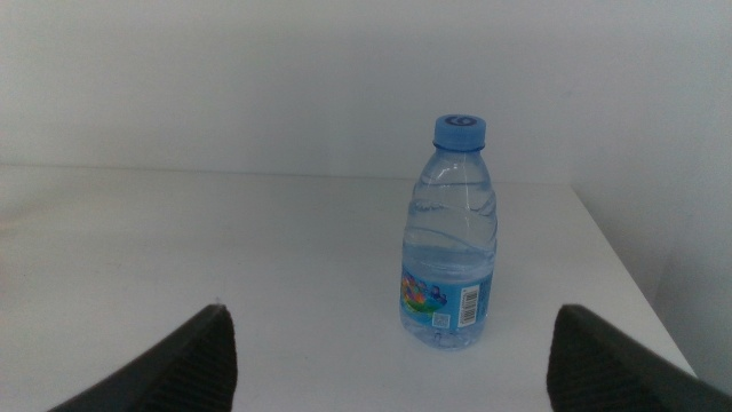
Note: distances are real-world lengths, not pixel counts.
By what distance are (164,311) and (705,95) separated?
59.9 cm

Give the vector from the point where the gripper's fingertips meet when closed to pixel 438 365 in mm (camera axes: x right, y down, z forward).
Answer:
(46, 83, 256)

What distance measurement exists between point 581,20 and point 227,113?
41.3 centimetres

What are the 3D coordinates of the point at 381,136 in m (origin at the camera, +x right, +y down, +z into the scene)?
(0.019, -0.085, 0.629)

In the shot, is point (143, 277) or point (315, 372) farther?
point (143, 277)

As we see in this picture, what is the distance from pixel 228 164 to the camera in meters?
0.66

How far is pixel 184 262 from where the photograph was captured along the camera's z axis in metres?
0.48

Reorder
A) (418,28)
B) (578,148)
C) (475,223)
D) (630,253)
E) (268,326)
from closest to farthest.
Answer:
(475,223), (268,326), (418,28), (578,148), (630,253)

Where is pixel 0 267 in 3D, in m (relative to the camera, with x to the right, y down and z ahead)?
(-0.325, 0.054, 0.462)

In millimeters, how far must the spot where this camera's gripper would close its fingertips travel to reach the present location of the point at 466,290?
242

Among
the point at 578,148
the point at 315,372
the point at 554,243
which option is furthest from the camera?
the point at 578,148

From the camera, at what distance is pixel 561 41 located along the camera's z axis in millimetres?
563

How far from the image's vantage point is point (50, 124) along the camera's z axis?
0.65 metres

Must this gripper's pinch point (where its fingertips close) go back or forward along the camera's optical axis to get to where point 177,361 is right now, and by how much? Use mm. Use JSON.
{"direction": "back", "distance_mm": 30}

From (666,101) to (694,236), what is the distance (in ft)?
0.53

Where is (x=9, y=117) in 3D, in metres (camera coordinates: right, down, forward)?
(-0.446, -0.112, 0.650)

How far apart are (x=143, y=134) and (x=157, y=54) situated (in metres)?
0.11

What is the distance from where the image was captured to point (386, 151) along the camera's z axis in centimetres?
63.7

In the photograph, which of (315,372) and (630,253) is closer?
(315,372)

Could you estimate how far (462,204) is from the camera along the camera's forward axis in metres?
0.34

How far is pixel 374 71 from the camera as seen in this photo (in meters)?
0.59

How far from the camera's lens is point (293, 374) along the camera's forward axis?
36.3cm

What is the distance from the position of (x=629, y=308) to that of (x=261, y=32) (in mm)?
460

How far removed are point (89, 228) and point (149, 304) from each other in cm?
15.9

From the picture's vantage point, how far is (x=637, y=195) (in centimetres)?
64.0

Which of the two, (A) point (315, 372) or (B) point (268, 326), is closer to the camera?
(A) point (315, 372)

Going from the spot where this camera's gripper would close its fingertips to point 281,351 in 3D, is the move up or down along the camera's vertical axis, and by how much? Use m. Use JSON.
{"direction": "down", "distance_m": 0.076}
